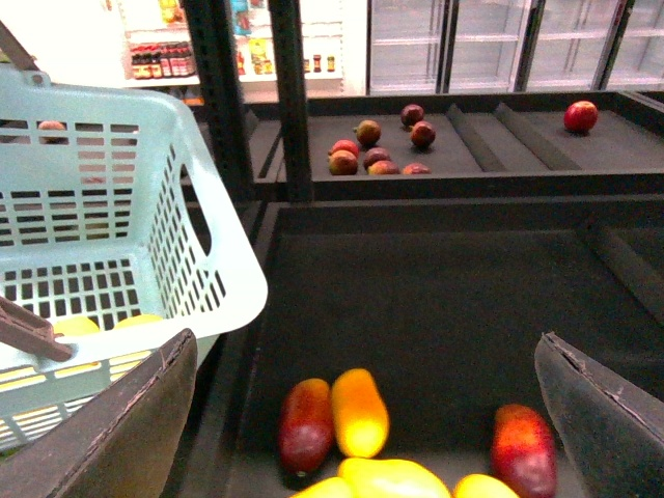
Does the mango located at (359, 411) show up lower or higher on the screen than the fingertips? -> In the image, the mango located at (359, 411) appears lower than the fingertips.
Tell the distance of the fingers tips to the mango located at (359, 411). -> Close to 427 millimeters.
